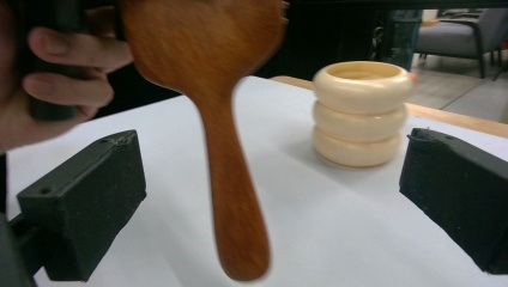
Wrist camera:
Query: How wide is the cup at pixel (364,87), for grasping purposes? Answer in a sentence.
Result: To grasp the cup at pixel (364,87), the gripper must open about 0.094m.
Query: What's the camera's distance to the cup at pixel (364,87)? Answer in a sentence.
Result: The cup at pixel (364,87) lies at roughly 0.247m from the camera.
